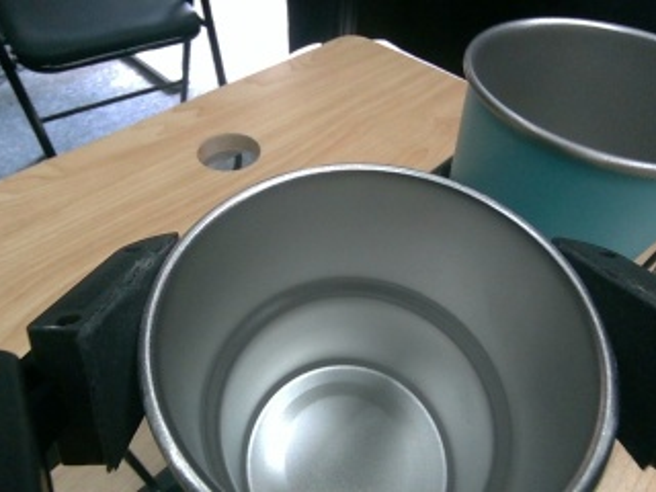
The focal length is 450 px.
- point <103, 388> camera depth: 2.6 inches.
- nearer of the steel cup near <378, 339> and point <115, 181>: The steel cup near <378, 339>.
- sensor-to-point <50, 357> distance: 2.5 inches.
- depth to point <240, 462>: 3.8 inches.
